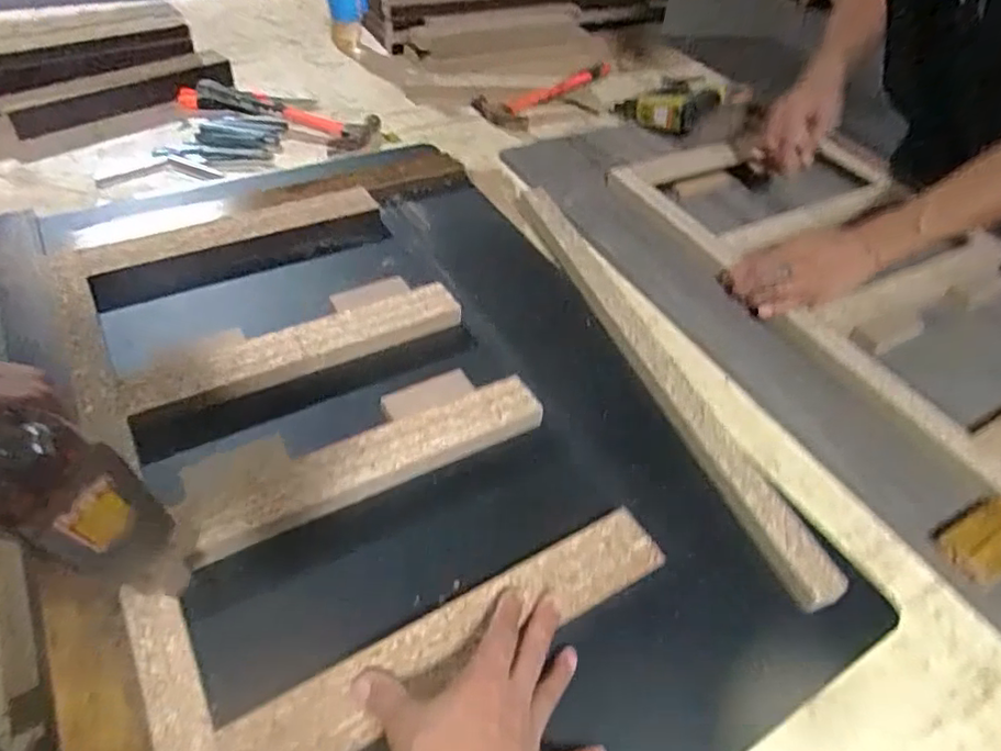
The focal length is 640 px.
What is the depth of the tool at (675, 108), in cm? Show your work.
Edges: (626, 119), (720, 90)
True size across the view ≈ 15.6 cm
Apparent size = sqrt((720 - 626)^2 + (119 - 90)^2) = 98 px
Distance from the camera = focal length * true size / apparent size = 640 * 15.6 / 98 = 101.9 cm
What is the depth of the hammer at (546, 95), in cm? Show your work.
Edges: (471, 105), (610, 69)
True size across the view ≈ 24.3 cm
Apparent size = sqrt((610 - 471)^2 + (105 - 69)^2) = 144 px
Distance from the camera = focal length * true size / apparent size = 640 * 24.3 / 144 = 108.0 cm
